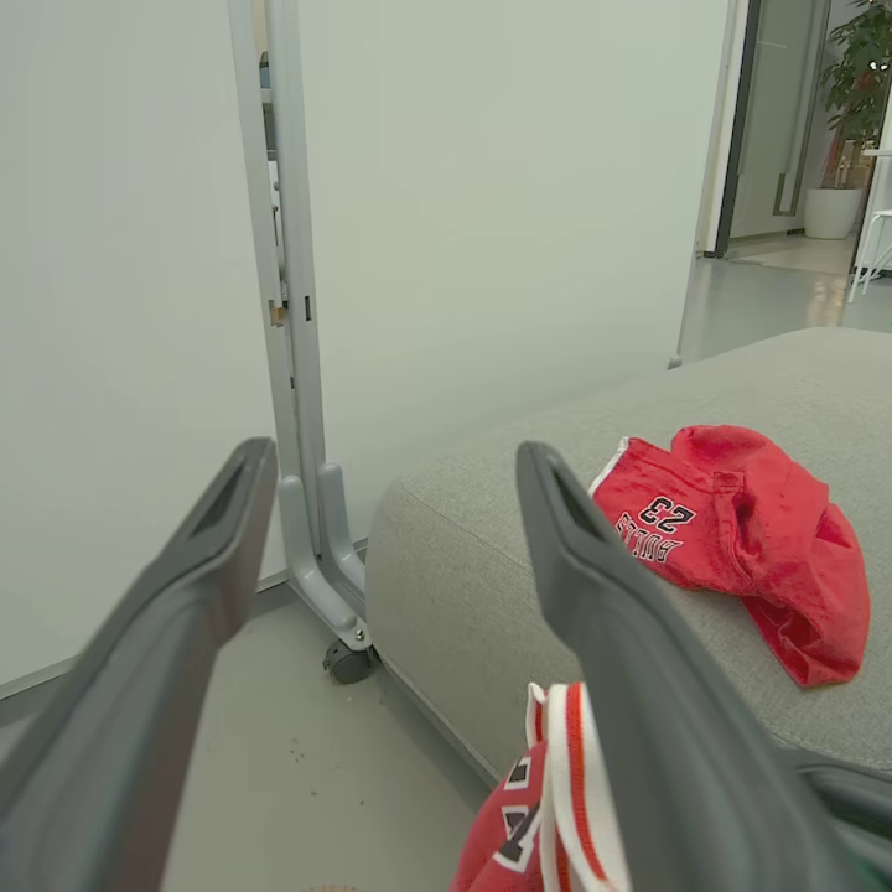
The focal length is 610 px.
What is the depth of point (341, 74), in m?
0.765
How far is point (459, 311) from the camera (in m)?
0.998
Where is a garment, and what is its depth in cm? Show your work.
Position in the image: (727, 522)
Edge pixels: (625, 440), (868, 626)
Size in pixels = √((868 − 625)² + (626 − 440)²) = 306 px
Real size ≈ 22.8 cm
Distance = focal length × real size / size in pixels = 610 × 22.8 / 306 = 45.5 cm
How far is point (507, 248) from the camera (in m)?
1.015
